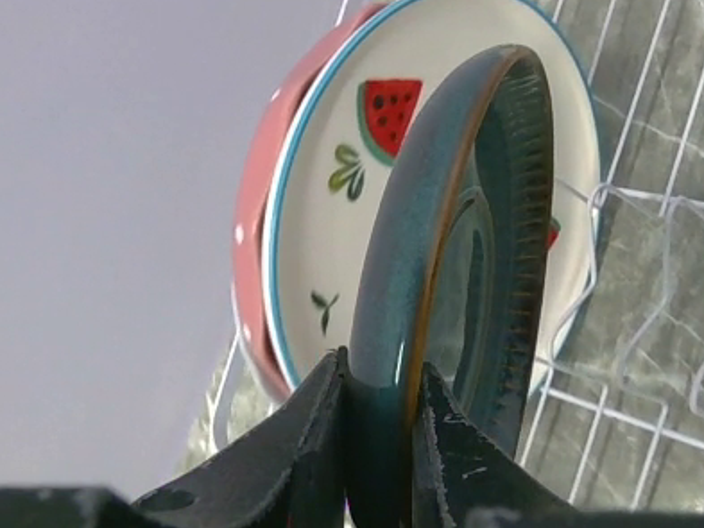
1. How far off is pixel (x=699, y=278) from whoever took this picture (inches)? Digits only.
13.4
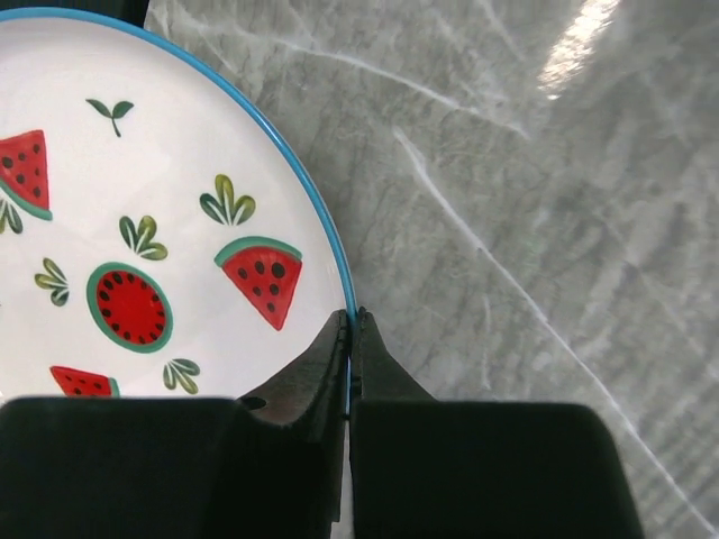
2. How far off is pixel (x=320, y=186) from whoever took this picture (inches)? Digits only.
7.0
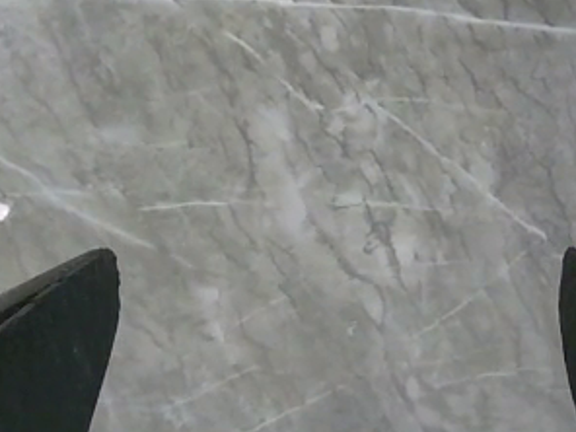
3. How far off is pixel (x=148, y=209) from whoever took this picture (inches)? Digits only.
11.3
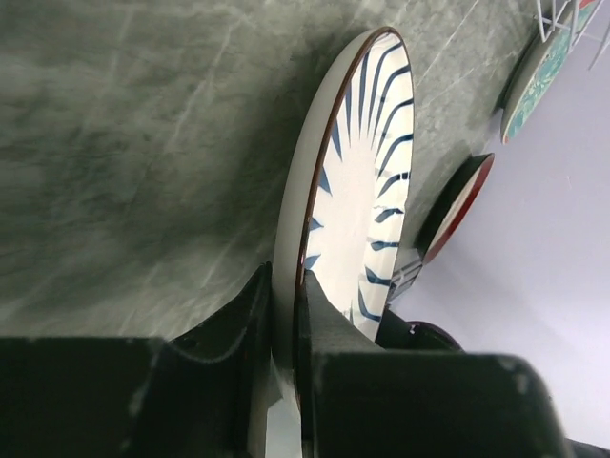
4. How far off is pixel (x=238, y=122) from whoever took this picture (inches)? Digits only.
5.8
